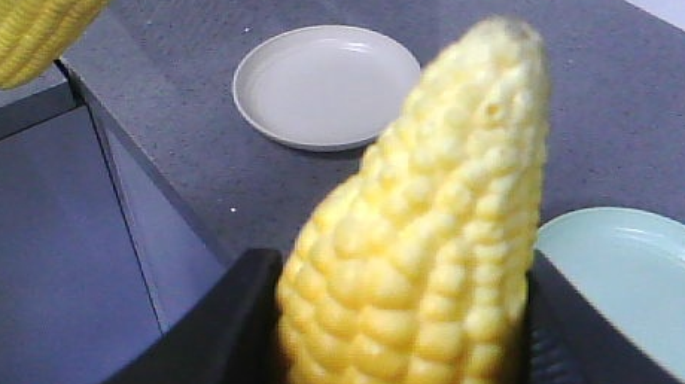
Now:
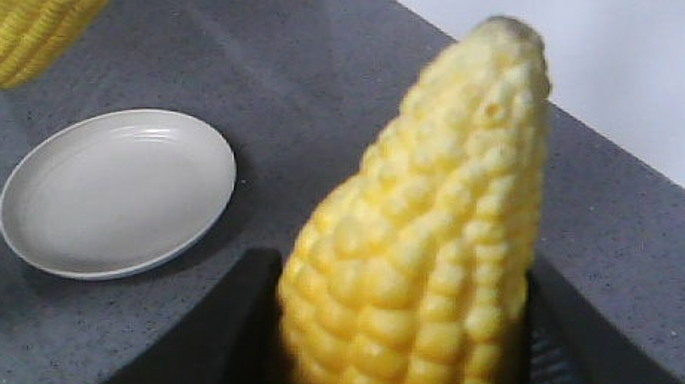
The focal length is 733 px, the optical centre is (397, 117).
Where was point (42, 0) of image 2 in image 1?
moved
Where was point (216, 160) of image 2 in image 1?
[404, 69]
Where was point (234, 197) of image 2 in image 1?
hidden
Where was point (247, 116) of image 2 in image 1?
[410, 36]
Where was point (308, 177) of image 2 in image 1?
hidden
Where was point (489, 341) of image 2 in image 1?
moved
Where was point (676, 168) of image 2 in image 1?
out of view
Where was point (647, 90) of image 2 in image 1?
out of view
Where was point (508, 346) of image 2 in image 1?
on the gripper
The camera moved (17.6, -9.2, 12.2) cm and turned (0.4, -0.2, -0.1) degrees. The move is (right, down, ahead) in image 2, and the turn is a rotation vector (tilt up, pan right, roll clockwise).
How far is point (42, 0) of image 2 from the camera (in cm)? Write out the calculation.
In image 1: it moved, so can't triangulate
Depth ~ 28.6 cm
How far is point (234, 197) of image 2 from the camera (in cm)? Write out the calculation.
In image 1: hidden, so can't triangulate
Depth ~ 68.1 cm
